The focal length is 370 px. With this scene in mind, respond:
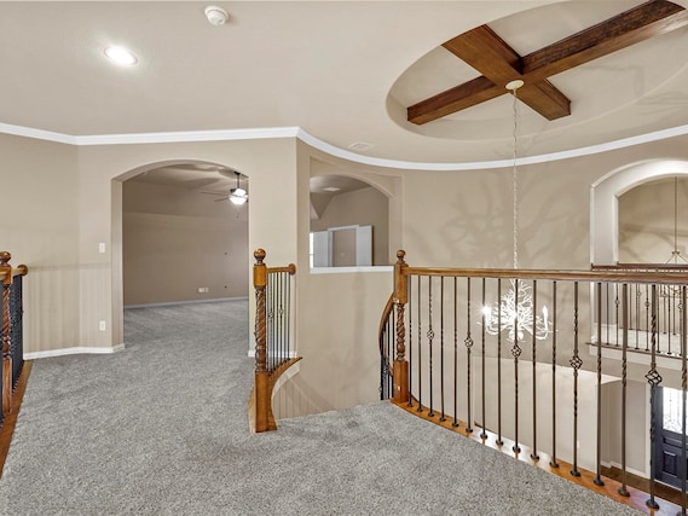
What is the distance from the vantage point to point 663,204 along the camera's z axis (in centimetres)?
720

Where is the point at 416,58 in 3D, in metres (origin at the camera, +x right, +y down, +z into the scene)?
(0.54, -1.49, 2.75)

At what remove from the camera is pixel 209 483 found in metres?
1.90

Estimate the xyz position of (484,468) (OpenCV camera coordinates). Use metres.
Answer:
(0.76, 1.15, 2.01)

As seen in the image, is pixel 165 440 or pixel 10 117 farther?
pixel 10 117

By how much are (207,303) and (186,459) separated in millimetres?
7630

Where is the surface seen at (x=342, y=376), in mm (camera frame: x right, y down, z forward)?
(-20, 1694, 5250)

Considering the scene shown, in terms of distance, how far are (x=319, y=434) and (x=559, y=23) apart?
341 centimetres

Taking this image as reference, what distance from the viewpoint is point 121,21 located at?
2.30 m

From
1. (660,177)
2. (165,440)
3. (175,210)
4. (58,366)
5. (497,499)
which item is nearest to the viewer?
(497,499)

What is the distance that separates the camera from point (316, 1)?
216 centimetres

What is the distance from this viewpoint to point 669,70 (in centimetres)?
313

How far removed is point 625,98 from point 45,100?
5.61 m

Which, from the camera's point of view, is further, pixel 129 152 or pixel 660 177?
pixel 660 177

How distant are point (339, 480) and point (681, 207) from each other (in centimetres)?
842

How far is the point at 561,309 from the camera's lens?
18.0 ft

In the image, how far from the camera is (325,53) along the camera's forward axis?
269 cm

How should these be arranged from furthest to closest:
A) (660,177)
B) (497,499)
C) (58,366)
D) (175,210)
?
(175,210)
(660,177)
(58,366)
(497,499)

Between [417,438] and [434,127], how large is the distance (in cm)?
380

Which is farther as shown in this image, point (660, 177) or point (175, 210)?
point (175, 210)

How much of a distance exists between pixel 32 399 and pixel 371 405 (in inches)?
107

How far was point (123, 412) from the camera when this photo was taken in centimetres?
270

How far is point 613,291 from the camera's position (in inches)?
243
